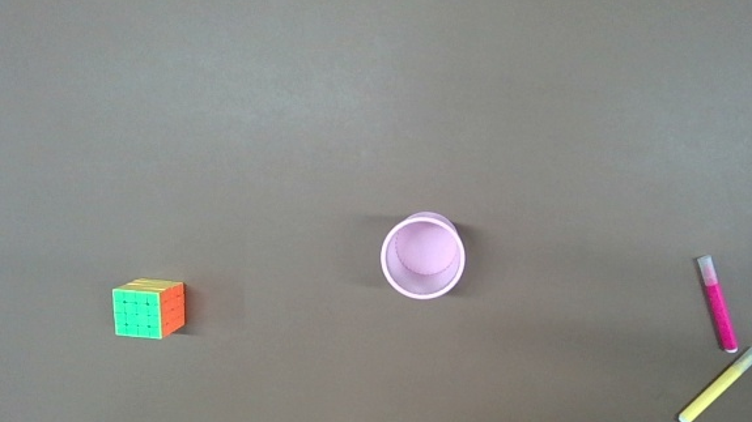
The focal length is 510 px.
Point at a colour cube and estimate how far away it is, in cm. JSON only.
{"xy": [149, 306], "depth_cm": 61.3}
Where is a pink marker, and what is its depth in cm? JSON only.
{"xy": [708, 269], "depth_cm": 62.2}
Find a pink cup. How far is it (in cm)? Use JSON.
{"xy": [423, 251], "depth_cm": 63.1}
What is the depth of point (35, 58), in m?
0.609
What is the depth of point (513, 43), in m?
0.578
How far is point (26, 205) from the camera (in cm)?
65.2
